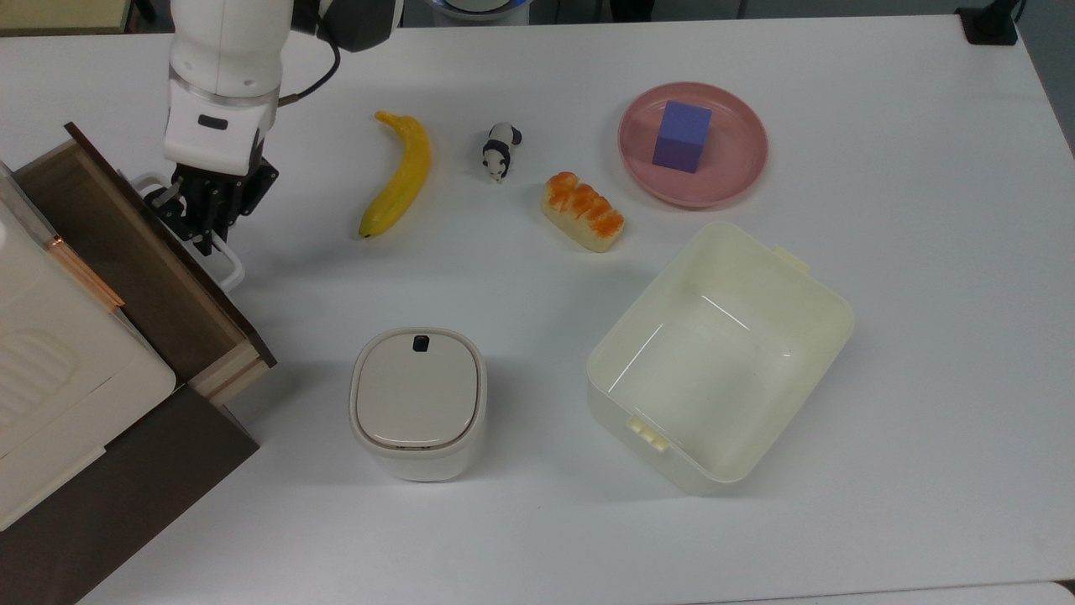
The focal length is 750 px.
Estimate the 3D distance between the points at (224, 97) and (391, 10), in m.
0.16
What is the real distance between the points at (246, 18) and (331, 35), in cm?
11.5
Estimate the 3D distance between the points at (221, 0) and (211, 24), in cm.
2.2
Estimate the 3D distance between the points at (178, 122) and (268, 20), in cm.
10.9
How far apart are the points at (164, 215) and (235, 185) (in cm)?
7.0
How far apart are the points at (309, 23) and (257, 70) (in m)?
0.08
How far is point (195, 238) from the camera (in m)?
0.75
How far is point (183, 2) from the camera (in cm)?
54.1
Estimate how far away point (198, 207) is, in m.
0.71
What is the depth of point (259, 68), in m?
0.59
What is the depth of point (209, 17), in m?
0.54
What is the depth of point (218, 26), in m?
0.55
